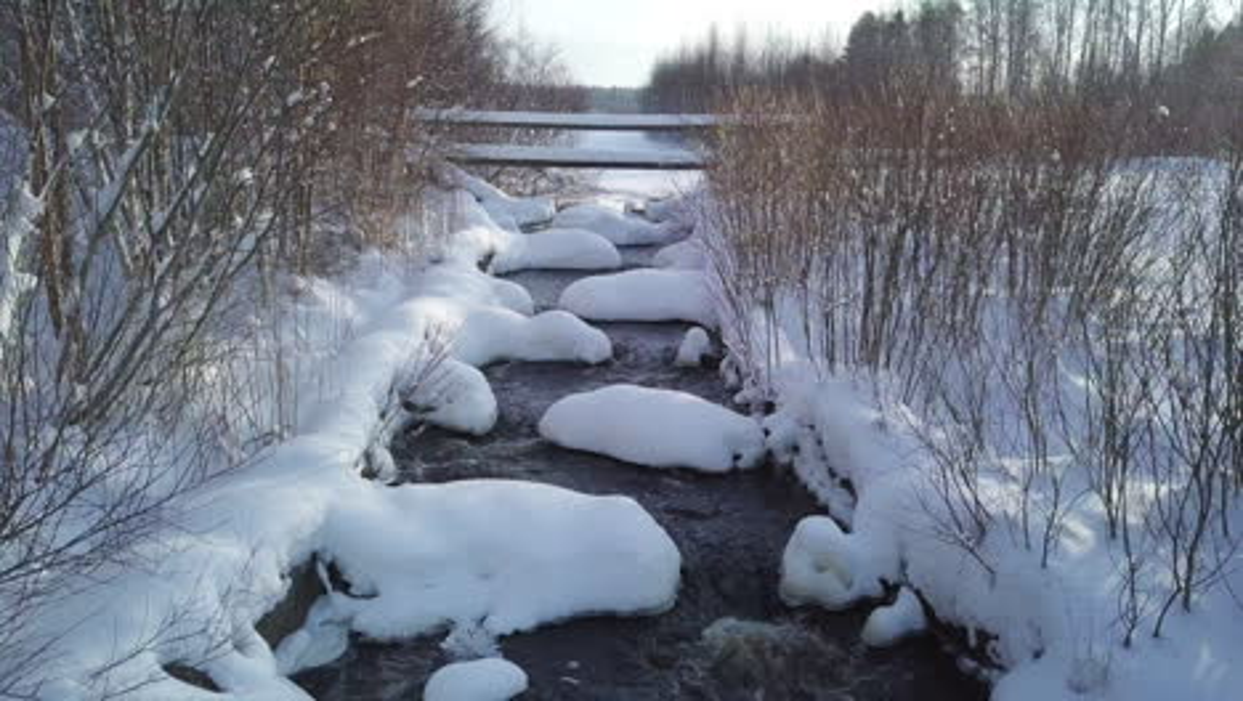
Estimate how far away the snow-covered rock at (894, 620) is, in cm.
457.4
